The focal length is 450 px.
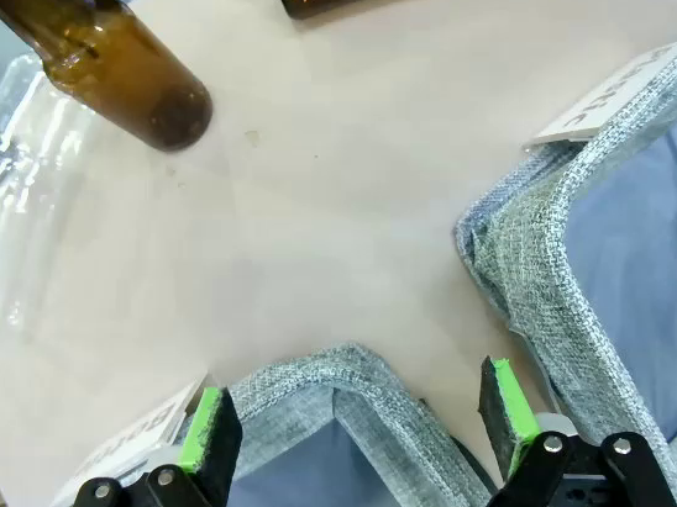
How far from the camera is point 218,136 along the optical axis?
276mm

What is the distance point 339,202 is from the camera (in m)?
0.258

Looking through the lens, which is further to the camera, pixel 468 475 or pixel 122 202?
pixel 122 202

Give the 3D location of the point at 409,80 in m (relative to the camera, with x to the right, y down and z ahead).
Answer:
(0.044, -0.107, 0.261)

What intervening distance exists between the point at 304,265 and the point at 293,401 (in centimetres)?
7.7

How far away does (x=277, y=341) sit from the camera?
10.00 inches

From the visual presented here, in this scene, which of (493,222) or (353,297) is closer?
(493,222)

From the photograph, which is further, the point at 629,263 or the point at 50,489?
the point at 50,489

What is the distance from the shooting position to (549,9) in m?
0.253

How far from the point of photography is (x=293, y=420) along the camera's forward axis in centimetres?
23.7

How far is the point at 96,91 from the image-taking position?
0.630ft

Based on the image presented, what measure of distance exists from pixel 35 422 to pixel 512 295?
342mm

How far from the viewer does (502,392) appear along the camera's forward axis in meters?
0.119

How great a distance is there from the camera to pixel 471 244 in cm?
24.1

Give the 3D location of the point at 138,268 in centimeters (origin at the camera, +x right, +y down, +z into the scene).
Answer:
(-13.0, 0.9, 27.3)

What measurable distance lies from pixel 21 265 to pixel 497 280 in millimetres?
336

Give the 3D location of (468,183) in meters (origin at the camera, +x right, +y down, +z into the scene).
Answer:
(0.075, -0.041, 0.248)

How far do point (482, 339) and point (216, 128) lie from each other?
0.208m

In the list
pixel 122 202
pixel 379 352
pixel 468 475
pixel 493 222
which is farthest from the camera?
pixel 122 202

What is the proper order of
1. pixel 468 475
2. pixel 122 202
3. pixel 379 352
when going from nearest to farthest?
pixel 468 475 → pixel 379 352 → pixel 122 202

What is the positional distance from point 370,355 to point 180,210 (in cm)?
14.9

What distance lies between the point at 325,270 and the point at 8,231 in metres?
0.269

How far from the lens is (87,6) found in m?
0.158
